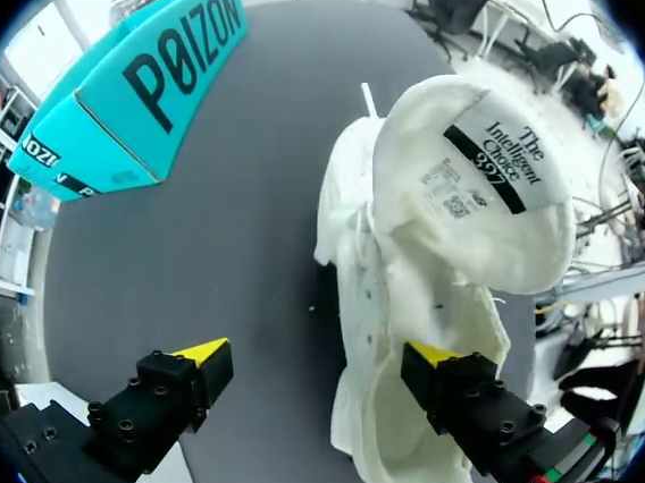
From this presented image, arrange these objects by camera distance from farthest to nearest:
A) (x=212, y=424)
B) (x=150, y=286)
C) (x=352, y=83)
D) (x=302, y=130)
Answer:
1. (x=352, y=83)
2. (x=302, y=130)
3. (x=150, y=286)
4. (x=212, y=424)

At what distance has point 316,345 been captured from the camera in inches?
6.92

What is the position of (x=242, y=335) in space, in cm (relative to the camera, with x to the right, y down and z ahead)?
(-6.5, 7.6, 17.8)

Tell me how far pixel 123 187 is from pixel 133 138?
0.308 feet

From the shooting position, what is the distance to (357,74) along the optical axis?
269 millimetres

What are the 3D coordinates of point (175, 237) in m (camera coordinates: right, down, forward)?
(-0.144, -0.005, 0.203)

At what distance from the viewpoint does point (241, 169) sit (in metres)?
0.223

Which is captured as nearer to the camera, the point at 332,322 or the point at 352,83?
the point at 332,322

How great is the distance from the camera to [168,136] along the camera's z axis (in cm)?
21.3

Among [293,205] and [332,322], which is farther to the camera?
[293,205]

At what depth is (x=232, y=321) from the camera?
181 mm

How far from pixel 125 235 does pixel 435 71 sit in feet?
1.605

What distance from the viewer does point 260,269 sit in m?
0.194

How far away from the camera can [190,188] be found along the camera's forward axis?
21.9cm

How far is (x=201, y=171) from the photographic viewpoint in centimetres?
22.5

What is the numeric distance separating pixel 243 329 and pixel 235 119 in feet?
0.755

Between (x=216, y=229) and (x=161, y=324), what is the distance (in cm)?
10.7
